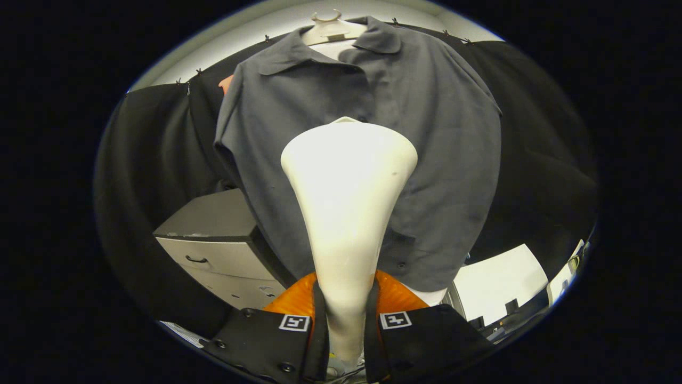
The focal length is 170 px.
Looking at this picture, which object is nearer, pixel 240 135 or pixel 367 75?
pixel 367 75

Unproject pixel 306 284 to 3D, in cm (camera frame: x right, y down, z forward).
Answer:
(-2.6, 6.7, 10.5)

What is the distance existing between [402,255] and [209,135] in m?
1.309

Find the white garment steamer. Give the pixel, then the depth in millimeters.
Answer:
[348, 176], 103 millimeters

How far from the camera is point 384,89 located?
0.619 feet

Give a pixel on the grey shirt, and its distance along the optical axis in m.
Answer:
[415, 133], 0.211 m

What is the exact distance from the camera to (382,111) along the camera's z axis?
0.667ft

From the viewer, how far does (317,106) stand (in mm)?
203

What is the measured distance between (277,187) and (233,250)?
7.61 inches

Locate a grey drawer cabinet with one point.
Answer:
(212, 240)

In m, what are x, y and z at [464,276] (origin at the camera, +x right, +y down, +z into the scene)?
(0.501, 0.373, 0.536)

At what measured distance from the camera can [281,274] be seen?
34.6cm

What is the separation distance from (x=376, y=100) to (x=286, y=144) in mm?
147

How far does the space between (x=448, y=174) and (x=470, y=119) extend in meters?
0.107

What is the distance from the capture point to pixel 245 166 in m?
0.221

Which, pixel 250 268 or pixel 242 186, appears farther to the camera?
pixel 250 268

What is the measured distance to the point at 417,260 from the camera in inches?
11.62

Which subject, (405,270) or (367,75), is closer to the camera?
(367,75)

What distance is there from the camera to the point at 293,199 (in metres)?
0.272

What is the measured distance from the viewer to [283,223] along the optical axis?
0.905ft

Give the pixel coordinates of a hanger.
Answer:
(332, 26)
